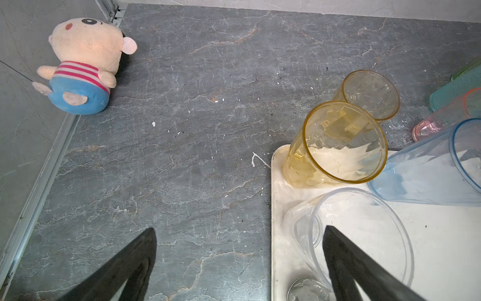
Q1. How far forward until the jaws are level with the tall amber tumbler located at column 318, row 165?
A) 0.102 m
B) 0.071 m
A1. B

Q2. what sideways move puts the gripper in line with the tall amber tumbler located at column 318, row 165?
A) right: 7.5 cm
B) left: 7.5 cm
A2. A

